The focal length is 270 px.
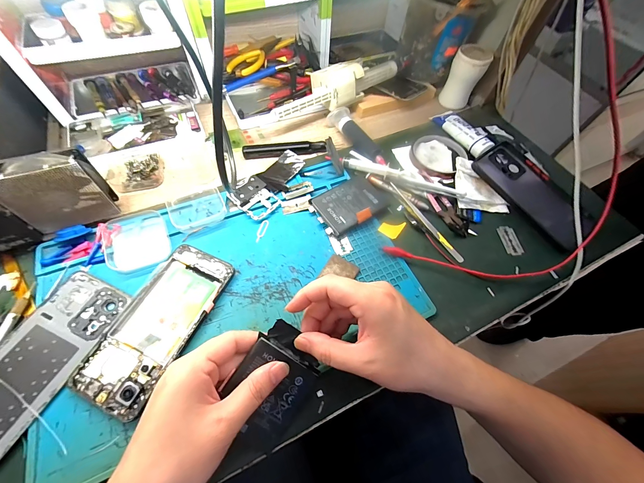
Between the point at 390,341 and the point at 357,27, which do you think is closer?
the point at 390,341

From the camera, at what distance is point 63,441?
0.224 meters

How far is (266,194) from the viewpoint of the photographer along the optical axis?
0.358 m

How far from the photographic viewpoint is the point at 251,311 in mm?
287

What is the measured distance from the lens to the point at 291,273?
0.311 meters

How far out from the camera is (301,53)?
480mm

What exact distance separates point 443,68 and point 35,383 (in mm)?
666

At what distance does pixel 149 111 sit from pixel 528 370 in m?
1.310

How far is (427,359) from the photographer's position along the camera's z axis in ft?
0.653

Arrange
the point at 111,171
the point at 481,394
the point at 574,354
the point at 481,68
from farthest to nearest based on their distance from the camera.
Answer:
the point at 574,354
the point at 481,68
the point at 111,171
the point at 481,394

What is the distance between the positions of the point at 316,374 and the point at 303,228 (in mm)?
168

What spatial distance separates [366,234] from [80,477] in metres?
0.337

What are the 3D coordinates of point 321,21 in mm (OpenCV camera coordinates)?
(0, -360, 445)

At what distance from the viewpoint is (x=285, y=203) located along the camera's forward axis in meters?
0.357

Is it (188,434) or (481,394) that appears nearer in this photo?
(188,434)

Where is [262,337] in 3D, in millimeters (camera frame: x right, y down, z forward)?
(-50, 81, 231)

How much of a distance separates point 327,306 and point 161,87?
45.0cm

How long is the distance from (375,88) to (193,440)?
51.5 centimetres

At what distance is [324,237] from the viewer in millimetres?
336

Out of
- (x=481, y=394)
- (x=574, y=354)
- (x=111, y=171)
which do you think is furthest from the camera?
(x=574, y=354)

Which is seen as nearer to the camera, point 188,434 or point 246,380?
point 188,434

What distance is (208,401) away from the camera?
0.627 ft

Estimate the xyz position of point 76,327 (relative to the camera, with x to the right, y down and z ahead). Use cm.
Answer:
(-23.8, 8.3, 26.4)
